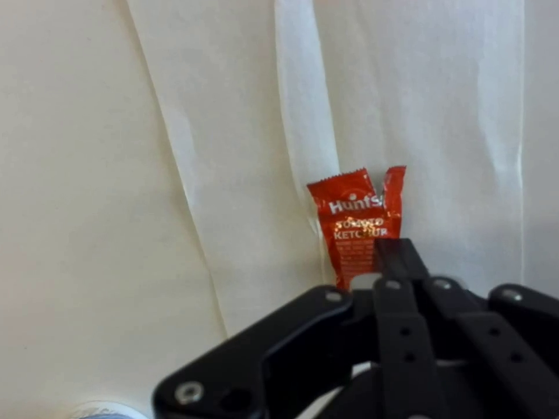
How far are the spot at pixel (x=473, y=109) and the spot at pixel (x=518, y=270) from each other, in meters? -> Roughly 0.087m
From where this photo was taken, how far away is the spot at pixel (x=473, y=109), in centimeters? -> Roughly 17.8cm
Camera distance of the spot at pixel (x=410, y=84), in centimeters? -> Roughly 17.6cm
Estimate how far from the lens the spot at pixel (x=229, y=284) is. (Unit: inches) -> Roughly 8.7in
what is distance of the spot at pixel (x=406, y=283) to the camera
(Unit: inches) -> Roughly 4.9in
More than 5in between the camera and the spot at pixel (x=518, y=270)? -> Yes
